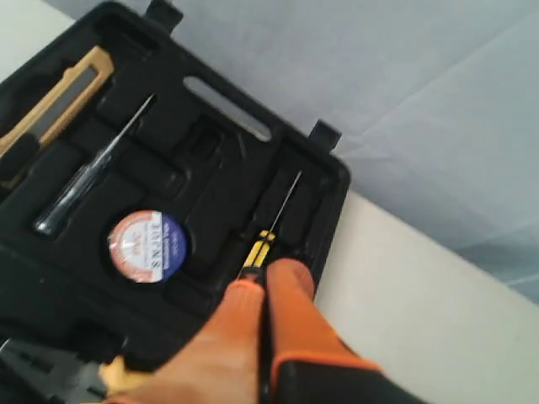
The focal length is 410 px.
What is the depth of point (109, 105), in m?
0.33
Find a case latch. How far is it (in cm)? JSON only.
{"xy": [322, 135], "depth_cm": 46.6}
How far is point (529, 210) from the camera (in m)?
0.49
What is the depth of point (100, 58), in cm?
34.1
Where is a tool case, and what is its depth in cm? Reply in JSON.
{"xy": [194, 164], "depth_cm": 35.2}
